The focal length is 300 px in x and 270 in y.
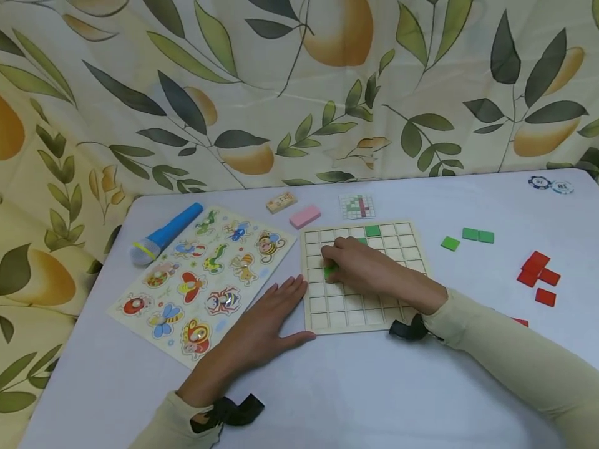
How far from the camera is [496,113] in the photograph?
0.498m

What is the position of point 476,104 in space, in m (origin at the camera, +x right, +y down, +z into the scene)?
(0.296, -0.222, 0.488)

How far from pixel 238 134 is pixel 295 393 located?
0.477m

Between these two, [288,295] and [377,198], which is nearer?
[288,295]

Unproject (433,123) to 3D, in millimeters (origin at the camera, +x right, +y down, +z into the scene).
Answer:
(239, -200, 523)

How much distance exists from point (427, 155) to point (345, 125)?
7.40 inches

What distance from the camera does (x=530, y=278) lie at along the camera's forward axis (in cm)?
47.6

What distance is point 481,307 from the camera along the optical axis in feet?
1.182

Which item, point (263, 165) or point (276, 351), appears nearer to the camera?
point (276, 351)

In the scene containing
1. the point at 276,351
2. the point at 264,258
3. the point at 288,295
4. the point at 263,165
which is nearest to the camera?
the point at 276,351

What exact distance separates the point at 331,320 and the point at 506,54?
19.77 inches

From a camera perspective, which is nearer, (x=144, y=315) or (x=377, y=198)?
(x=144, y=315)

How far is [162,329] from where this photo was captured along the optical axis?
0.507 m

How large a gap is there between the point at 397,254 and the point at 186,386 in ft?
1.295

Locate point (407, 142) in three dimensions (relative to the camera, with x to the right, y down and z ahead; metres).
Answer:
(0.204, -0.172, 0.556)

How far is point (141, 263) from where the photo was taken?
0.583 m

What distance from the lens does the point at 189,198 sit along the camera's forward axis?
27.17 inches

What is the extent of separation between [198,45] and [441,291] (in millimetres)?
492

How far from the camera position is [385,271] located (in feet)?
1.357

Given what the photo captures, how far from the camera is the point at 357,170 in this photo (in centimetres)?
63.0

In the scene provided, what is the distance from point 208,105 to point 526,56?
48.3 centimetres

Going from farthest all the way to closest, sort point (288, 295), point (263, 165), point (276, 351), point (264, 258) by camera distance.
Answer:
point (263, 165) > point (264, 258) > point (288, 295) > point (276, 351)

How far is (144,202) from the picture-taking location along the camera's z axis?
2.304 feet
